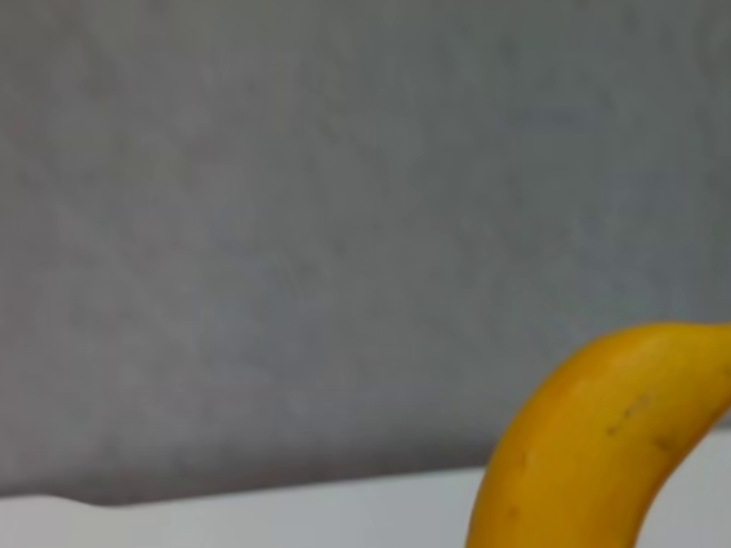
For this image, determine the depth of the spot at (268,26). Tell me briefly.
507 millimetres from the camera.
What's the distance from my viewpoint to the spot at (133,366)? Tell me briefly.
Looks like 559 millimetres.
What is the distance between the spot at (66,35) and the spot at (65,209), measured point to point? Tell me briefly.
About 108 millimetres, straight-line.
